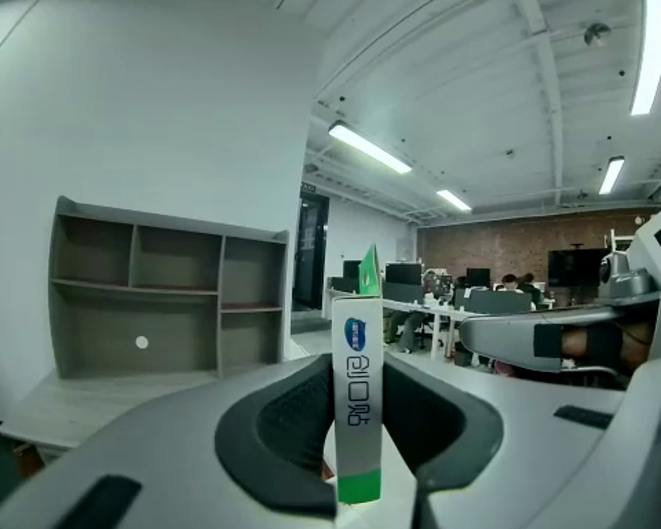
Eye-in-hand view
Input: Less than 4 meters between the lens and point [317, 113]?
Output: Yes
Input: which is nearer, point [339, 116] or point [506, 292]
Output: Point [506, 292]
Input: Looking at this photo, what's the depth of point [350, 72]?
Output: 1.4 meters
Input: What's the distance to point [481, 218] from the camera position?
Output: 4.2 meters
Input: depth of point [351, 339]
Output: 0.1 meters
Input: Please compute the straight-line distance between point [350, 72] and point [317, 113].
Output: 0.5 meters
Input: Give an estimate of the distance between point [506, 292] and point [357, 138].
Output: 2.1 meters
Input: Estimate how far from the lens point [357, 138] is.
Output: 1.8 meters
